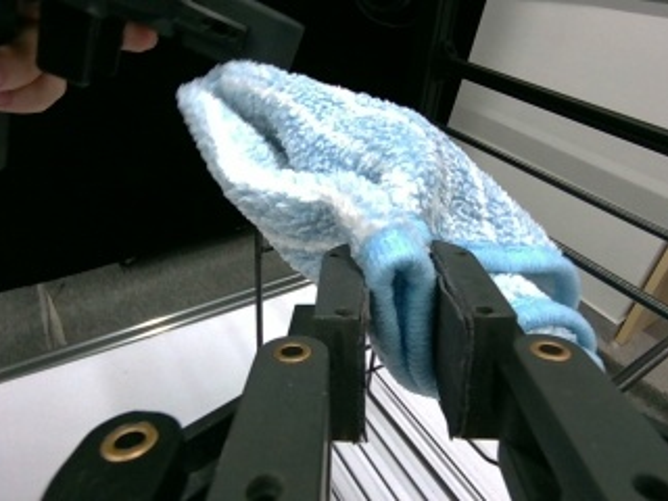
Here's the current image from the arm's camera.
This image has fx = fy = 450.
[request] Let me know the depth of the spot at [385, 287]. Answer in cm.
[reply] 8.9 centimetres
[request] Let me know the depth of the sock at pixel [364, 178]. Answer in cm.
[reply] 11.5 centimetres
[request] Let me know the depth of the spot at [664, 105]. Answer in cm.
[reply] 106.0 centimetres
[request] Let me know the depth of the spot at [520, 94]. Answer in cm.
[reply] 109.0 centimetres
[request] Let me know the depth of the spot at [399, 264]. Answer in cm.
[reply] 8.7 centimetres
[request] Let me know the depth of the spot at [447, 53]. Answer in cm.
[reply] 125.6 centimetres
